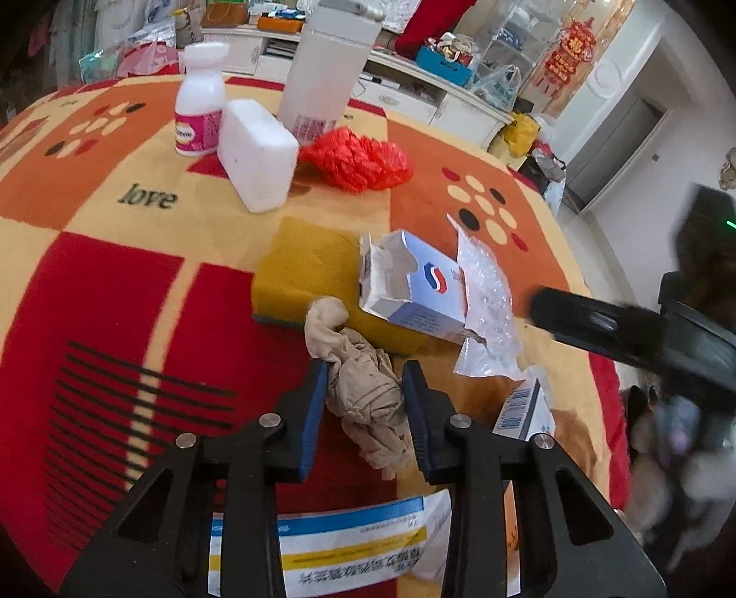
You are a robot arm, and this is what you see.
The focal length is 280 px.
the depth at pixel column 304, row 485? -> Depth: 11.3 centimetres.
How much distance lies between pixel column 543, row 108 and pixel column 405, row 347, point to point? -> Looks like 221.4 centimetres.
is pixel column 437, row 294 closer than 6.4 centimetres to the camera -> nope
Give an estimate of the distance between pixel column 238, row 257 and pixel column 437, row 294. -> roughly 12.2 centimetres
